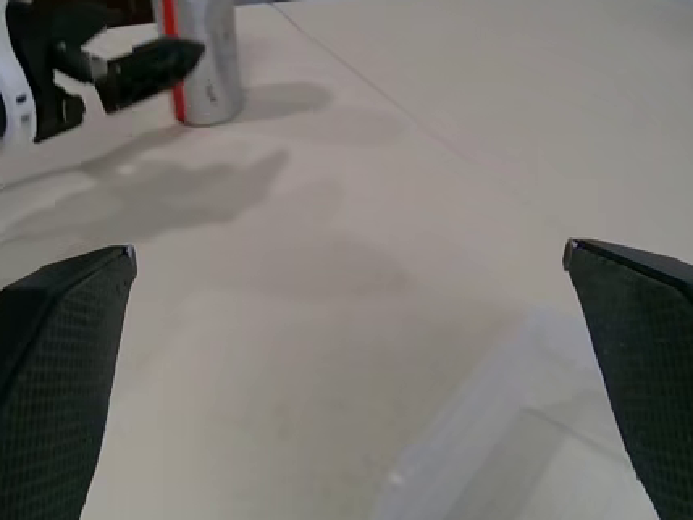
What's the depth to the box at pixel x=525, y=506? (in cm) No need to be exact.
Approximately 23 centimeters.
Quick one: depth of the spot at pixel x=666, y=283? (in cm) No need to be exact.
Approximately 8 centimeters.
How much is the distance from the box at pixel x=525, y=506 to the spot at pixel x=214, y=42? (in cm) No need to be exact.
Approximately 33 centimeters.
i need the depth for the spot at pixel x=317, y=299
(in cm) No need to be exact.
Approximately 30 centimeters.
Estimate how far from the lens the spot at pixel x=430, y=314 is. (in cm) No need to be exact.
Approximately 30 centimeters.
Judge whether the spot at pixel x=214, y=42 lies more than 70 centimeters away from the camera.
No.
